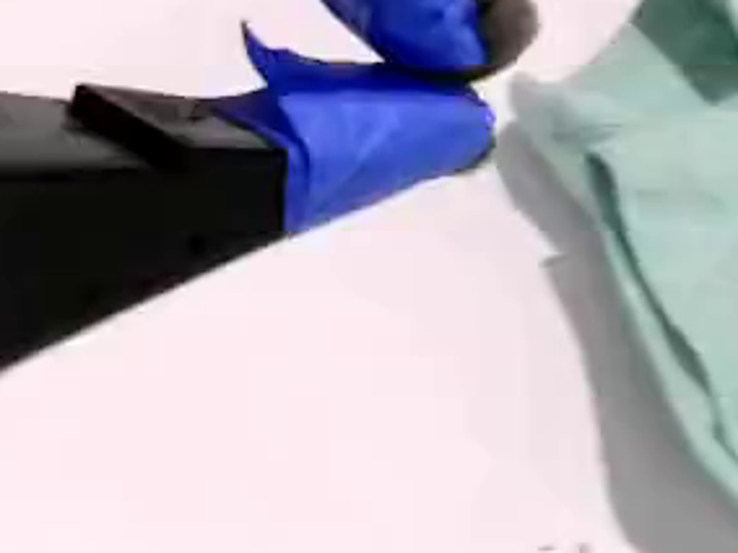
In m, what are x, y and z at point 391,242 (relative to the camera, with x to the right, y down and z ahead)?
(0.005, -0.008, 0.259)

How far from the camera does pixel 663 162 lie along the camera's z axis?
0.222m

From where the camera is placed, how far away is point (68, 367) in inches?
10.17

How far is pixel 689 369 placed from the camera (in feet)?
0.693

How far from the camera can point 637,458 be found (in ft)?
0.734

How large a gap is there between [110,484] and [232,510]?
25 millimetres

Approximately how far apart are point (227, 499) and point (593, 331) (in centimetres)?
8.0

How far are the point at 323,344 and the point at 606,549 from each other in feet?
0.246

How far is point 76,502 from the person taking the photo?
24.5 centimetres

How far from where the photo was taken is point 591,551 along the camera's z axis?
219 mm

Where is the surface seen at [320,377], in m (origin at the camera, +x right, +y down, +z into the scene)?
(-0.009, 0.023, 0.247)

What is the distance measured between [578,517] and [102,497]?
9.2 cm

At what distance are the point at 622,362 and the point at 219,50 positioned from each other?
5.32 inches

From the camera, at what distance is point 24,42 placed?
0.305m

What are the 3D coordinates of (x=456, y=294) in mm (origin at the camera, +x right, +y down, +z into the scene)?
(19, 5, 250)

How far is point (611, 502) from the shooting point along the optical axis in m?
0.221

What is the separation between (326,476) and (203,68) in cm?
11.8

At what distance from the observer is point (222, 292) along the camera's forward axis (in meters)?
0.259
